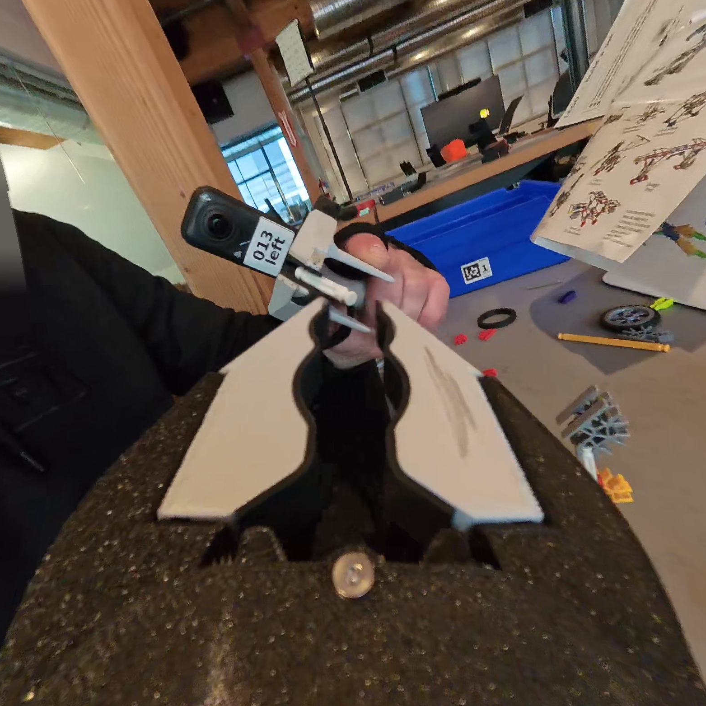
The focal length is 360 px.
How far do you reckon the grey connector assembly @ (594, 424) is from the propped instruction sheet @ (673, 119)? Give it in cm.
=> 24.2
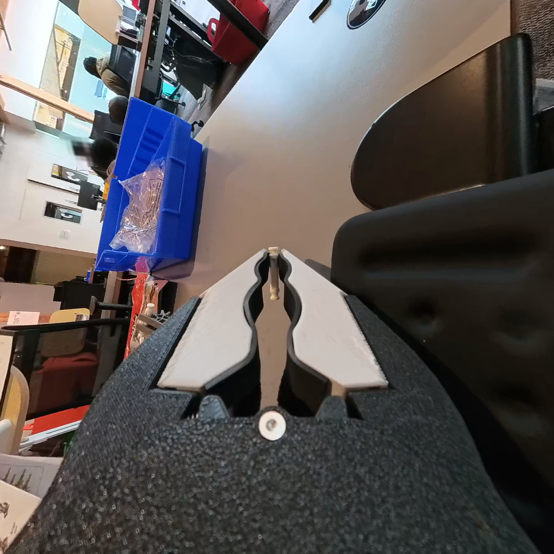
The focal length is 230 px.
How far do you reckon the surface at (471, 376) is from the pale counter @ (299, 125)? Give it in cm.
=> 19.7
